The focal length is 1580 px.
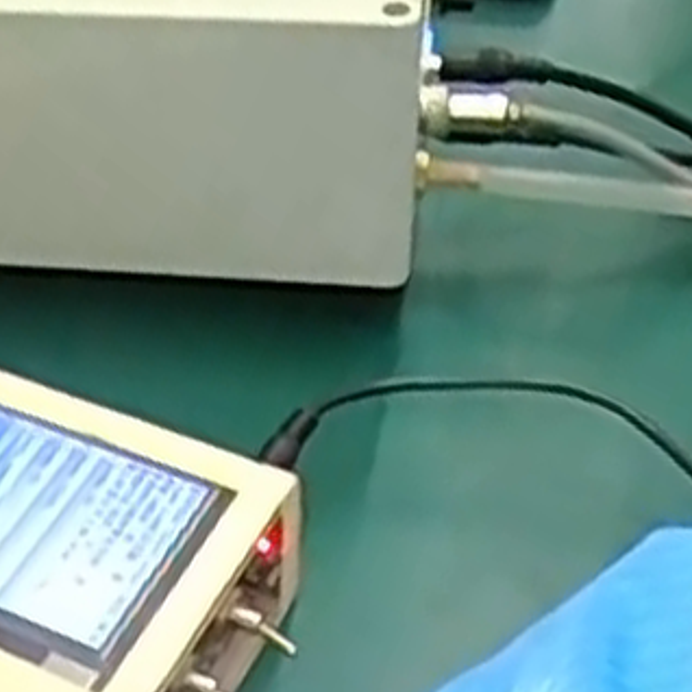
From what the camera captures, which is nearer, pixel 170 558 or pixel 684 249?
pixel 170 558

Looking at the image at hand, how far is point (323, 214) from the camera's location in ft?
1.504

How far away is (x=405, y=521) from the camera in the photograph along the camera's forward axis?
43.5 centimetres

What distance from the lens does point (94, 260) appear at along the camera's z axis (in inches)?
18.56

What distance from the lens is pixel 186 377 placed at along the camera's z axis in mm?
471

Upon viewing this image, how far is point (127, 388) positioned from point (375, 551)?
9.3 centimetres

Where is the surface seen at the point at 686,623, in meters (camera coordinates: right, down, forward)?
(0.072, 0.059, 0.343)

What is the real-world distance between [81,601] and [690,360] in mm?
227

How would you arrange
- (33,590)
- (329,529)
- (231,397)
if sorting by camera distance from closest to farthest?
(33,590) → (329,529) → (231,397)

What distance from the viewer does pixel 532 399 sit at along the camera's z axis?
429mm

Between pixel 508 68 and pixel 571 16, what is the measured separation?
186 mm

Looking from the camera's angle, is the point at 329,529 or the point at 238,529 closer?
the point at 238,529

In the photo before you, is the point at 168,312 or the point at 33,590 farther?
the point at 168,312

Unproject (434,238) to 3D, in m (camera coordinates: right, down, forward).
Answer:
(0.028, -0.034, 0.509)

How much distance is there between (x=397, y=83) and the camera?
433 millimetres

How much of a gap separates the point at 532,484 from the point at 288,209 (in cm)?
10.4

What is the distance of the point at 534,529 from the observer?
443 millimetres

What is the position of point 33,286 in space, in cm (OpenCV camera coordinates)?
(-9.6, -1.8, 47.8)

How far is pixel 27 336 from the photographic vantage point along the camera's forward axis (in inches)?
18.46

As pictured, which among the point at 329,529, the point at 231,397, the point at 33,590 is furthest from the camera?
the point at 231,397

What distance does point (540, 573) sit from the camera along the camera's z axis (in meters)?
0.440

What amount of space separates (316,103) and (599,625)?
0.168 meters

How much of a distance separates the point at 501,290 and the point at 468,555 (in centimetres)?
10.4
